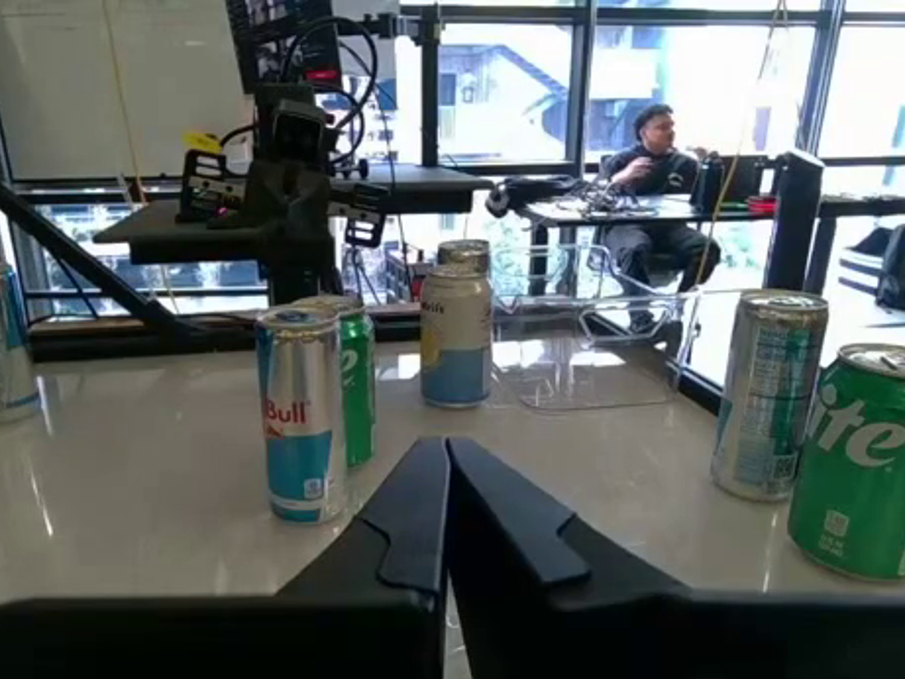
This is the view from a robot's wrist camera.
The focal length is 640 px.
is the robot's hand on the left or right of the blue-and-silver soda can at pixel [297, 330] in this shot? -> right
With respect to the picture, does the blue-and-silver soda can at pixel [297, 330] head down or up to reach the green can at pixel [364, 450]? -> down
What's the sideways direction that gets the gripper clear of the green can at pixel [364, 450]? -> right
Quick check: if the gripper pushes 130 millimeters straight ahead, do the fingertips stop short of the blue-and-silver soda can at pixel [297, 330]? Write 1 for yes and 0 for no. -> 1
